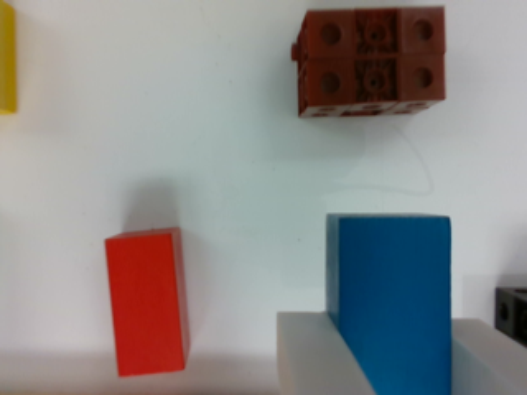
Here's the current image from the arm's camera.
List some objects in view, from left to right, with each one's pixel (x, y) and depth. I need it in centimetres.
yellow block: [7, 13]; 23.1 cm
red block: [145, 269]; 21.7 cm
red block: [374, 61]; 20.9 cm

